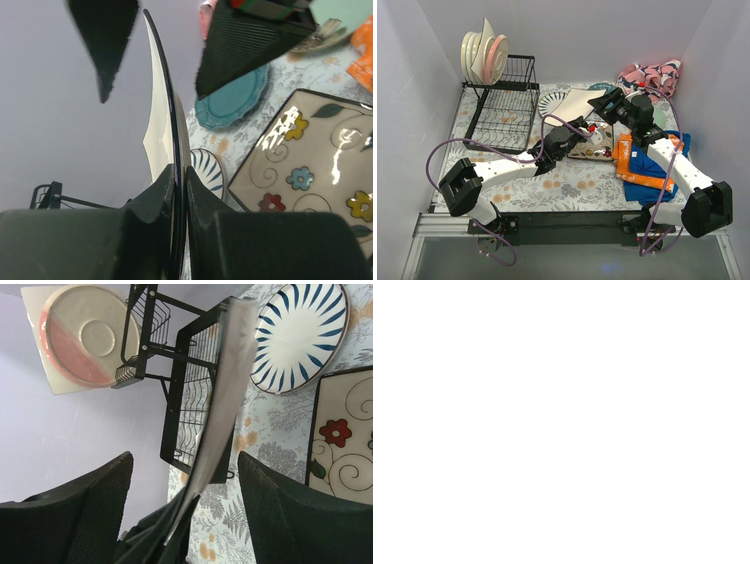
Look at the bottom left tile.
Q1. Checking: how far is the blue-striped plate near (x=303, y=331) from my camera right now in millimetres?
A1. It's roughly 384 millimeters from the lens.

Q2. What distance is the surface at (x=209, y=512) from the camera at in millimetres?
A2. Its depth is about 586 millimeters.

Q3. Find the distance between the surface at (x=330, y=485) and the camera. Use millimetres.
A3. I'd estimate 314 millimeters.

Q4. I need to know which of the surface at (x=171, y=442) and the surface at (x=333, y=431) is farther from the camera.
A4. It's the surface at (x=171, y=442).

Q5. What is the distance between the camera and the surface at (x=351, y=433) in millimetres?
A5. I'd estimate 299 millimeters.

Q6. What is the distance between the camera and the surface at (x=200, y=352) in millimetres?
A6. It's 712 millimeters away.

